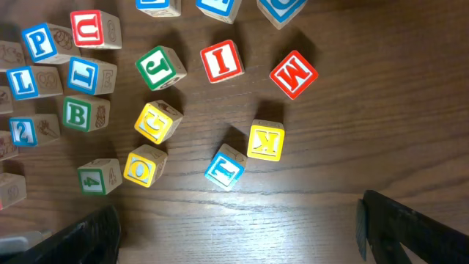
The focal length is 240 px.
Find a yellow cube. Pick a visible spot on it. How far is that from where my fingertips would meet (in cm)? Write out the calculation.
Where the fingertips would meet: at (231, 218), depth ≈ 9.5 cm
Yellow cube: at (267, 132), depth ≈ 21.1 cm
Forward = object depth - fingertip depth = 21.1 - 9.5 = 11.6 cm
Right of the fingertips ≈ 3.2 cm
Down from the fingertips ≈ -3.3 cm
Straight-line distance = √(forward² + right² + down²) = √(11.6² + 3.2² + (-3.3)²) = 12.5 cm
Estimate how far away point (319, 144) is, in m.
0.237
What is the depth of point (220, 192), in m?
0.264
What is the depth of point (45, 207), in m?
0.305
